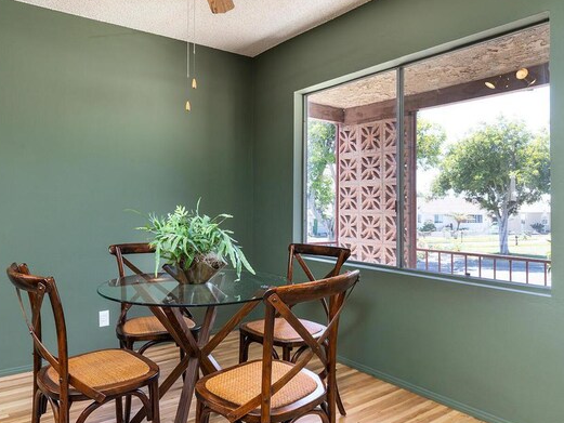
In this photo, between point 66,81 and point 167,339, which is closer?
point 167,339

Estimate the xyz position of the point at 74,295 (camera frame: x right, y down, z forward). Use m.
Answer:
(-1.57, 0.64, 3.14)

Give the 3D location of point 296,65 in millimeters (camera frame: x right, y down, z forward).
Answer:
(117, -1247, 3683)

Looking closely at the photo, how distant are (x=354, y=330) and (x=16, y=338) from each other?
241 cm

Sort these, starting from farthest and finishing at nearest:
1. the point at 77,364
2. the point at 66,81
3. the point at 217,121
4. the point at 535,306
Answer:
the point at 217,121 > the point at 66,81 > the point at 535,306 > the point at 77,364

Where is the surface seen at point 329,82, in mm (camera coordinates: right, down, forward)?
(374, -1019, 3428)

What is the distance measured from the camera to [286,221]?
12.4 ft

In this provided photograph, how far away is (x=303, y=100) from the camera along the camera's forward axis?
12.4ft

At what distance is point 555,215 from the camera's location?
2.18m

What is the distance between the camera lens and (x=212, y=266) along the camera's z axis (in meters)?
2.16

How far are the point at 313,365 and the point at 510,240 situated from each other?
5.26 feet

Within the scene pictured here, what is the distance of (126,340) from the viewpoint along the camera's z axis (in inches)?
91.7

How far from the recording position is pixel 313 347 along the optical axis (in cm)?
153

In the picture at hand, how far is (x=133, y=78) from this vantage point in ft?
11.3

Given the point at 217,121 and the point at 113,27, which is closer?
the point at 113,27

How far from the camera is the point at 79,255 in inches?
125

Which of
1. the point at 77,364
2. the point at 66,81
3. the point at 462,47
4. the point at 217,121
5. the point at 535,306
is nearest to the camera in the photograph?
the point at 77,364

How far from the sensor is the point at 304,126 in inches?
149

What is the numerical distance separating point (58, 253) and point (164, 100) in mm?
1509

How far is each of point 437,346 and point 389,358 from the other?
389 millimetres

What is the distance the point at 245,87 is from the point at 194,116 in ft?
2.13

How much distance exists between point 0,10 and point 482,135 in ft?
10.7

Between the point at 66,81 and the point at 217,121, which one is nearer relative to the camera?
the point at 66,81
